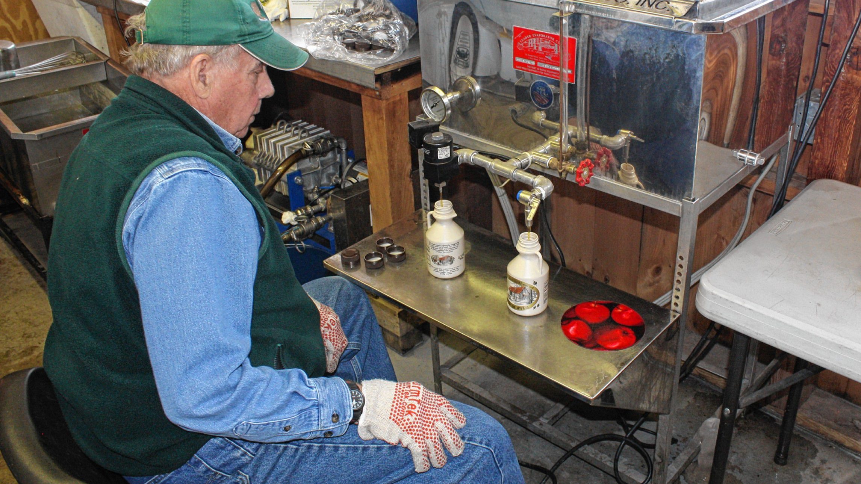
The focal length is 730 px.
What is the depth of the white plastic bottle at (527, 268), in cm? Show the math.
Edge pixels: (528, 231), (527, 316)
Actual span ≈ 16.9 cm
Apparent span = √((528 - 527)² + (316 - 231)²) = 85 px
Depth = focal length × actual span / apparent span = 730 × 16.9 / 85 = 145.1 cm
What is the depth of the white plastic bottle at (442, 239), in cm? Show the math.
Edge pixels: (444, 199), (444, 278)
Actual span ≈ 17.2 cm
Apparent span = 278 - 199 = 79 px
Depth = focal length × actual span / apparent span = 730 × 17.2 / 79 = 158.9 cm
